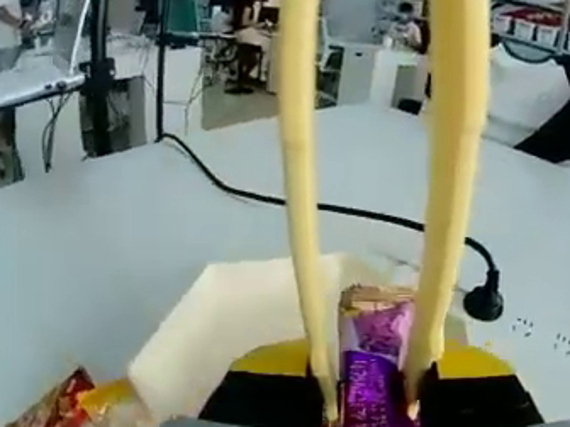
Of the two, the cream container near (199, 319) and the spot at (204, 175), the farther is the spot at (204, 175).
From the viewpoint of this photo, the purple candy packet near (374, 395) is 100mm away.
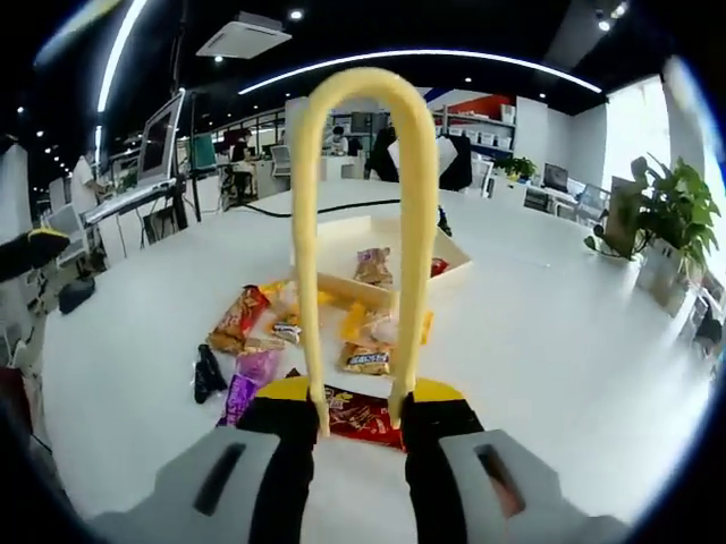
Of the two, the white table near (545, 340) and the spot at (537, 261), the farther is the spot at (537, 261).
From the viewpoint of this photo, the purple packet near (245, 380) is 126mm away.
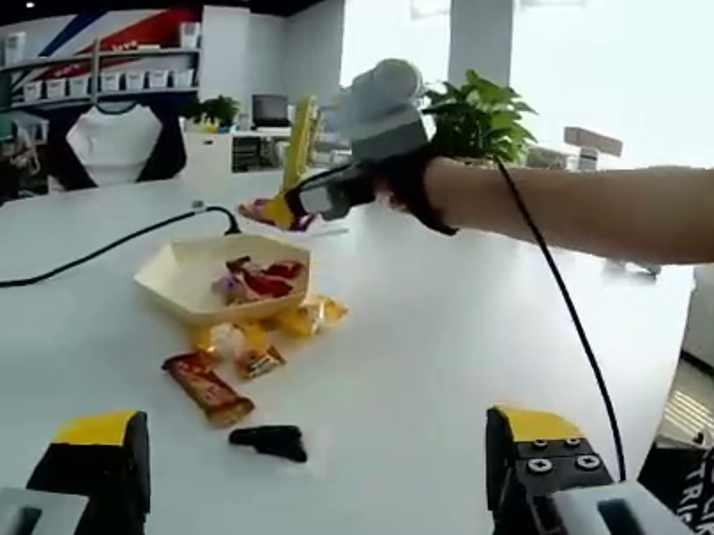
Of the two, the spot at (265, 445) and the spot at (179, 205), the farther is the spot at (179, 205).
From the viewpoint of this photo, the spot at (531, 85) is 2167mm away.
